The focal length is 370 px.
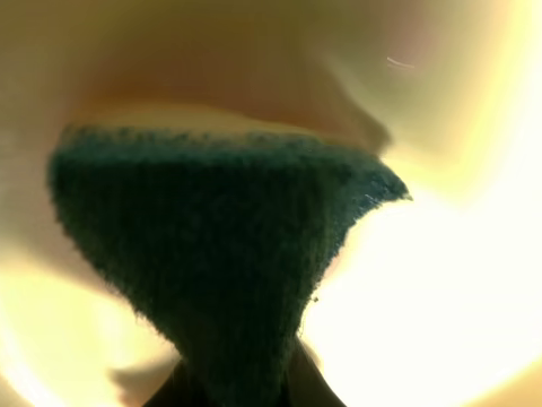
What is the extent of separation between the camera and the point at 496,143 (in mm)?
76

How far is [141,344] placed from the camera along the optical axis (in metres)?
0.091

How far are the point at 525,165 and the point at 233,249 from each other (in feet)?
0.214

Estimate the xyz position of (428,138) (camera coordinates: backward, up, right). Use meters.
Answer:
(-0.072, 0.012, 0.030)

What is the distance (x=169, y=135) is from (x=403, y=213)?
0.173 ft

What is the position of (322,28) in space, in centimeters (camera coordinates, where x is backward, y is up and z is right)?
(-5.8, 2.8, 0.8)

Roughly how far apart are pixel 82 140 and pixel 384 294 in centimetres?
7.7

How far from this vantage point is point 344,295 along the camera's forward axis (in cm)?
9.2

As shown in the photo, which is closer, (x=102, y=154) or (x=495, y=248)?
(x=102, y=154)

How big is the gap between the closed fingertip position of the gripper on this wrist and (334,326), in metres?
0.025

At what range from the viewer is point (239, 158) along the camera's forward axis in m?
0.060

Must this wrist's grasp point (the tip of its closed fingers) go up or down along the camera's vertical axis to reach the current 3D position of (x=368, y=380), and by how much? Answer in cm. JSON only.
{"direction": "down", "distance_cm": 1.9}

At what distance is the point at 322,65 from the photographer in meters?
0.061

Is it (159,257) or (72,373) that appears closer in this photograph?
(159,257)

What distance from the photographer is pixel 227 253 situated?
0.060m

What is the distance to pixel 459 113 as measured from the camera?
0.071 meters

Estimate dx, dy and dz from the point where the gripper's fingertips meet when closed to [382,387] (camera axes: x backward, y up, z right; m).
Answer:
(-0.020, -0.023, 0.042)

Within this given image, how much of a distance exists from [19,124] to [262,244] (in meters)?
0.045

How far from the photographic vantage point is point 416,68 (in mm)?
65

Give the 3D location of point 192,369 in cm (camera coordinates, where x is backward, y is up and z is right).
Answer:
(-6.4, -2.9, -1.4)

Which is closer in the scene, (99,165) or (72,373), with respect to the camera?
(99,165)

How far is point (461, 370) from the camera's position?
0.117m

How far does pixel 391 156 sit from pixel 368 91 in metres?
0.015

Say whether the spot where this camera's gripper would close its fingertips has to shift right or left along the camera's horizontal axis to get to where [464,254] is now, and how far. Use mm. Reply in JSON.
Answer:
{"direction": "right", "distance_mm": 55}
